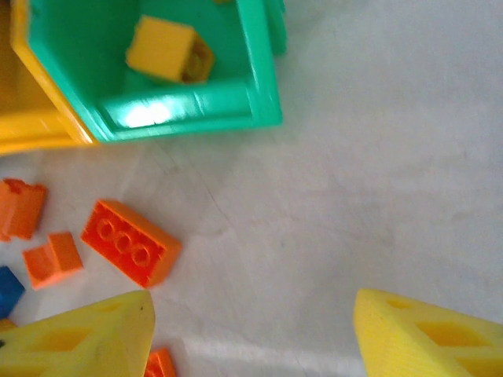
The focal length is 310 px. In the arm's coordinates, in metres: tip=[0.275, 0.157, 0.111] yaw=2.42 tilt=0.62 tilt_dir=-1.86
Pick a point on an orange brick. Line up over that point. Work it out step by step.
Orange brick: pixel (130, 244)
Spot straight below the gripper: (299, 262)
Error right in the image: about -0.107 m
Error up in the image: about 0.011 m
Image right, in the arm's axes = (cos(yaw), sin(yaw)) = (cos(2.42), sin(2.42)) = (-0.751, 0.661)
Image up, in the arm's axes = (-sin(yaw), cos(yaw)) = (-0.661, -0.751)
Move = error right * image right + error up * image up = -0.107 * (-0.751, 0.661) + 0.011 * (-0.661, -0.751) = (0.073, -0.079) m
Goal = tip + move = (0.275, 0.157) + (0.073, -0.079) = (0.348, 0.078) m
Distance to move = sqrt(0.073^2 + (-0.079)^2) = 0.108 m
Lined up to begin with (within 0.02 m)? 0.108 >= 0.02, so no
